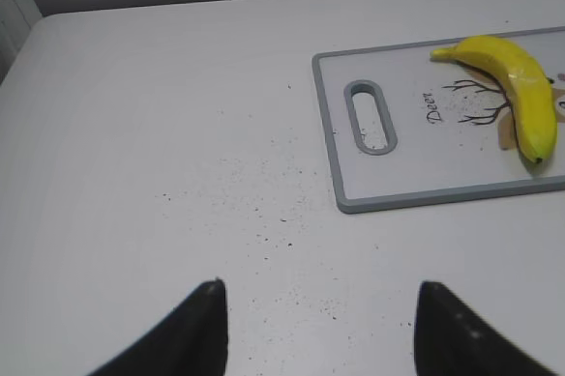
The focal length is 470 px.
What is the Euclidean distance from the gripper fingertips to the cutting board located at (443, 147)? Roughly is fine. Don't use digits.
Thirty-six centimetres

